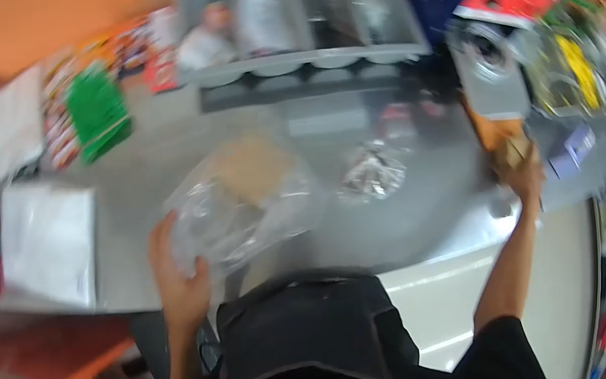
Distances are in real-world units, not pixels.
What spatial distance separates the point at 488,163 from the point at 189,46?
691 mm

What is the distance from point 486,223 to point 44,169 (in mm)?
1057

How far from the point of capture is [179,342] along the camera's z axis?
1.055 feet

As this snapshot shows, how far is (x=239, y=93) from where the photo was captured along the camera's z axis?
0.661 m

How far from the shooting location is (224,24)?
1.804 feet

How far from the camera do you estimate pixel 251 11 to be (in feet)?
1.791

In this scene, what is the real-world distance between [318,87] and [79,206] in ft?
1.914

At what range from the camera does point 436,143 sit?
731 millimetres

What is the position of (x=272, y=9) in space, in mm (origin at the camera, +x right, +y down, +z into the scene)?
(-56, -370, 552)

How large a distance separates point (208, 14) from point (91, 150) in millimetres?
403

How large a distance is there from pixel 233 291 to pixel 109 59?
25.52 inches

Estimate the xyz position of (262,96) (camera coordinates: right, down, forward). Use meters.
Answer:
(-0.091, -0.211, 0.670)

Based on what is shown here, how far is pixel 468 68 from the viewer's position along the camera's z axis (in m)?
0.490

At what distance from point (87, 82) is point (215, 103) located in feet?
1.050

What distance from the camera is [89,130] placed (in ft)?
1.823

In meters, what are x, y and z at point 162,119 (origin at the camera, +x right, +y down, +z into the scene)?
(-0.503, -0.254, 1.008)

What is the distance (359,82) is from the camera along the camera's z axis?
0.682 meters

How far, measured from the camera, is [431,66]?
637mm
